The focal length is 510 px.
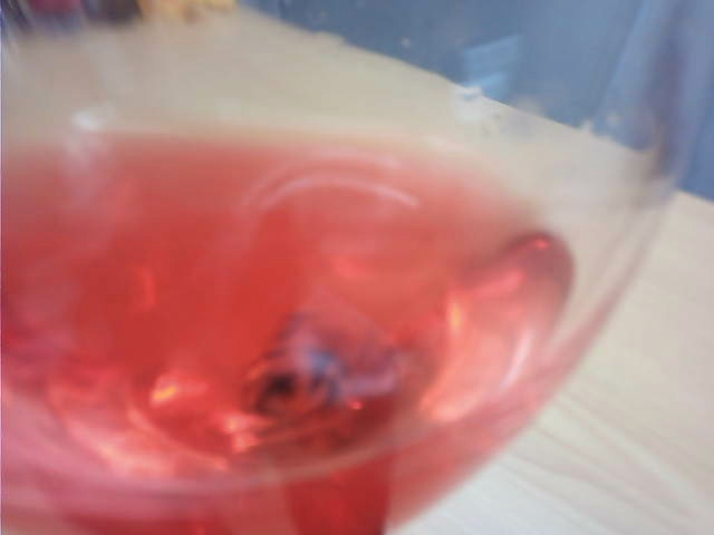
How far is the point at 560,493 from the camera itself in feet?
0.81

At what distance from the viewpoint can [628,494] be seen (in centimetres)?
24.9

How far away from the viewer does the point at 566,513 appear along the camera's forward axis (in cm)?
23.9

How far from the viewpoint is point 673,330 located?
35.0cm

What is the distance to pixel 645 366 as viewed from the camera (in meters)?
0.32

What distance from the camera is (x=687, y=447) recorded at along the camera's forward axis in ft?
0.90

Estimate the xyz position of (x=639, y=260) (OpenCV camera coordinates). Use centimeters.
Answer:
(22.5, -0.5, 41.5)

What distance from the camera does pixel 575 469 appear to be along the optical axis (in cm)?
25.7

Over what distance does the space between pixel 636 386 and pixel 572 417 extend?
0.176 feet

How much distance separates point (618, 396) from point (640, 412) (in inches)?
0.55

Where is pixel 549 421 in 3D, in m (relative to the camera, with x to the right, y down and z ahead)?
(0.102, 0.086, 0.280)

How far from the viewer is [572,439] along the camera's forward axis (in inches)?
10.70

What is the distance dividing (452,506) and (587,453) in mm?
82

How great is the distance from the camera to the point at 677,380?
312 millimetres

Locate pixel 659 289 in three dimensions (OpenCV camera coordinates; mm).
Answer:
(225, 18, 387)

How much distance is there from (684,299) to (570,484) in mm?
205

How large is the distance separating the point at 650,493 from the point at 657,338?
125 millimetres
